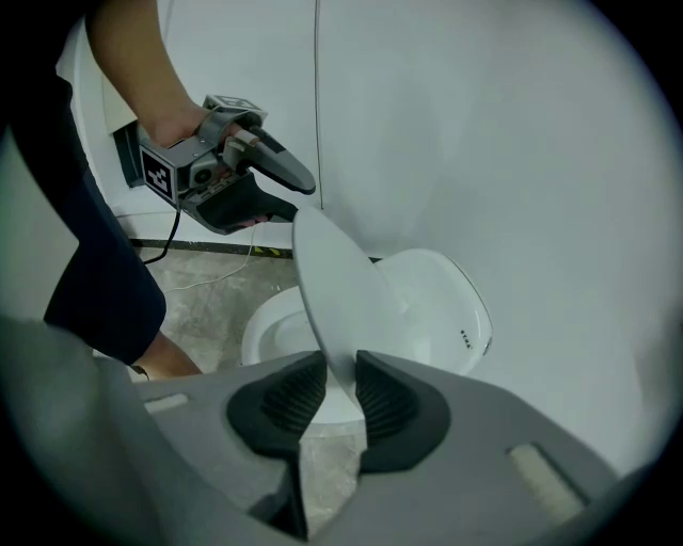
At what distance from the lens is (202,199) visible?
13.8 centimetres

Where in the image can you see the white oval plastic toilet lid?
(332,287)

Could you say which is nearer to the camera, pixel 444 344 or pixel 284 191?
pixel 444 344

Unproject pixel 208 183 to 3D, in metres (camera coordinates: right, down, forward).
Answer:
(-0.148, -0.098, 0.135)

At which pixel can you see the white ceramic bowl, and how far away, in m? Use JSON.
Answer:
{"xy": [271, 321], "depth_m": 0.400}

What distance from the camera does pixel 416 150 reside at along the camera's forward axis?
651mm

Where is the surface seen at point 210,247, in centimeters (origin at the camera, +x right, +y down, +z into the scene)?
(-95.7, -17.6, 98.1)

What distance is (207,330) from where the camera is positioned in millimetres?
688

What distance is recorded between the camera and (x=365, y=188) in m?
0.806

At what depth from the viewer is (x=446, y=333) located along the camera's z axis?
360 mm

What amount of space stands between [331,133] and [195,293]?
115.8 centimetres

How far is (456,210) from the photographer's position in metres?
0.668

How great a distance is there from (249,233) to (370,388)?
1.121 m

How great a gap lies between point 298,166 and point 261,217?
0.076 metres

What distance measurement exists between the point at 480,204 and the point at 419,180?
0.363 metres

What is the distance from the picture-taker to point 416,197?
855 mm

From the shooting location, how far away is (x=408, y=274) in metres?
0.478

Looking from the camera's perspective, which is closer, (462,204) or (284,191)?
(462,204)

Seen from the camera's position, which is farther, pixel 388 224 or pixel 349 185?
pixel 388 224
